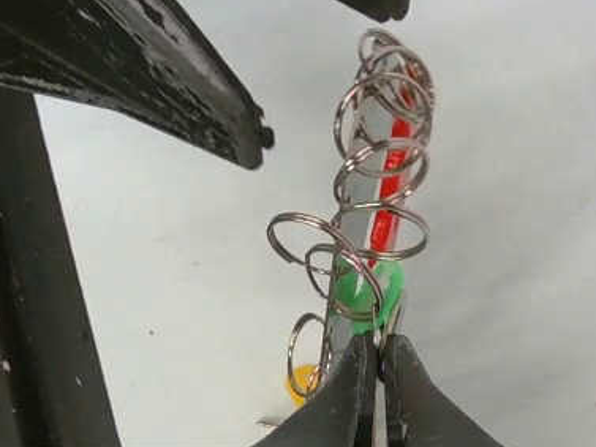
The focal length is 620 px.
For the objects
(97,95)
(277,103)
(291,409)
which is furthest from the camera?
(277,103)

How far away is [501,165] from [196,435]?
20.5cm

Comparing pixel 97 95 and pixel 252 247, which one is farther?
pixel 252 247

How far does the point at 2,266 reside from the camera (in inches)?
13.51

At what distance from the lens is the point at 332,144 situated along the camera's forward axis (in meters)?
0.33

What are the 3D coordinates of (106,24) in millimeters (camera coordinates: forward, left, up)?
(100, 28, 30)

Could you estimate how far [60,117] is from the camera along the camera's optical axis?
360 millimetres

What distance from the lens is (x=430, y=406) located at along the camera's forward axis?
0.09 metres

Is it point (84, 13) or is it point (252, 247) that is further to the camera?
point (252, 247)

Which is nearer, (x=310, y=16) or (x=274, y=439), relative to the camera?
(x=274, y=439)

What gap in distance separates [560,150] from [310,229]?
139 millimetres

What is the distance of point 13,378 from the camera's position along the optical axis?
316 mm

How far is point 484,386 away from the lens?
28.4 cm

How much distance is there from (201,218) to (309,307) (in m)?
0.07

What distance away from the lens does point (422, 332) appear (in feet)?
0.97

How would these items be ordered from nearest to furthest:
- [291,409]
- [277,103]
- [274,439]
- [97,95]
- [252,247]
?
[274,439] → [97,95] → [291,409] → [252,247] → [277,103]

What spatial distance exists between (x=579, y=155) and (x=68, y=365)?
0.938 feet

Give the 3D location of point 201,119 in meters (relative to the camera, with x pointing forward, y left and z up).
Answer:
(0.106, 0.015, 0.017)

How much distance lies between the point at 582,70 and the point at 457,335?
0.17 m

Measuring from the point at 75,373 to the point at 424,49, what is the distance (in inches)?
9.92

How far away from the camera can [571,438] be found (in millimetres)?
270

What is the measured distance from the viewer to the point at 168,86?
0.10 m

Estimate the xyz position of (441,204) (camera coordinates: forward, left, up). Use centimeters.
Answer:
(31.6, -7.5, 1.0)
